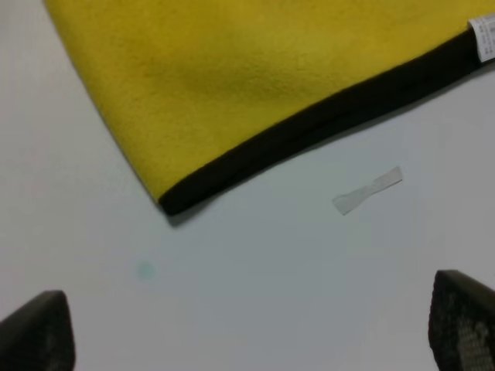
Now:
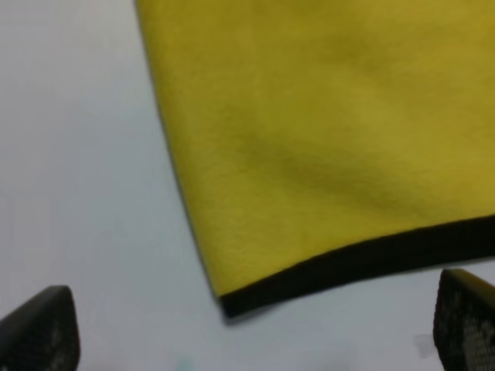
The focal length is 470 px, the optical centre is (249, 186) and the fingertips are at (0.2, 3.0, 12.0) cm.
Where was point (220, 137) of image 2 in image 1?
[125, 67]
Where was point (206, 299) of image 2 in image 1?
[151, 209]
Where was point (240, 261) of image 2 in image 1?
[166, 165]
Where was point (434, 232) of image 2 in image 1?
[324, 104]
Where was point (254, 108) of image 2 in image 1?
[147, 35]
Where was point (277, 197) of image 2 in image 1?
[187, 108]
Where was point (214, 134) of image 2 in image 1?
[120, 66]
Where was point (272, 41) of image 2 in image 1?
out of view
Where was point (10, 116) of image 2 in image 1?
out of view
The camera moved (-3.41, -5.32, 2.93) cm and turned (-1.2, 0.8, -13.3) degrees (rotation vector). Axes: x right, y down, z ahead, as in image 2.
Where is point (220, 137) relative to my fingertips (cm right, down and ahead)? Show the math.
Same point in image 1: (125, 67)
Lens distortion: small
With the camera's turn undone = (125, 67) rotated by (1.2, -0.8, 13.3) degrees = (149, 30)
Disparity in y = 30 − 137 = -107 px
Pixels from centre = 30 − 186 = -156 px
Depth = (focal length × move down − pixels from centre × move ahead) ÷ disparity = (470 × (-5.32) − (-156) × 2.93) ÷ (-107) = (-2500.4 − (-457.08)) ÷ (-107) = -2043.32 ÷ (-107) = 19.1 cm
Right of the camera = (x − centre x) × depth ÷ focal length = (220 − 249) × 19.1 ÷ 470 = -1.2 cm
Down from the camera = (y − centre y) × depth ÷ focal length = (137 − 186) × 19.1 ÷ 470 = -2.0 cm
Offset = (right, down, depth) − fingertips = (-1.2, -2.0, 19.1) − (0.2, 3.0, 12.0) = (-1.4, -5.0, 7.1) cm
Would closing now pinch that exact spot? no
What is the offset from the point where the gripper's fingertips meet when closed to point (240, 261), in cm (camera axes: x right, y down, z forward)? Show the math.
Same point in image 1: (166, 165)
Lens distortion: small
With the camera's turn undone = (166, 165) rotated by (1.2, -0.8, 13.3) degrees = (167, 136)
Disparity in y = 136 − 261 = -125 px
Pixels from centre = 136 − 186 = -50 px
Depth = (focal length × move down − pixels from centre × move ahead) ÷ disparity = (470 × (-5.32) − (-50) × 2.93) ÷ (-125) = (-2500.4 − (-146.5)) ÷ (-125) = -2353.9 ÷ (-125) = 18.8 cm
Right of the camera = (x − centre x) × depth ÷ focal length = (240 − 249) × 18.8 ÷ 470 = -0.4 cm
Down from the camera = (y − centre y) × depth ÷ focal length = (261 − 186) × 18.8 ÷ 470 = 3.0 cm
Offset = (right, down, depth) − fingertips = (-0.4, 3.0, 18.8) − (0.2, 3.0, 12.0) = (-0.6, 0.0, 6.8) cm
Would closing now pinch that exact spot? no
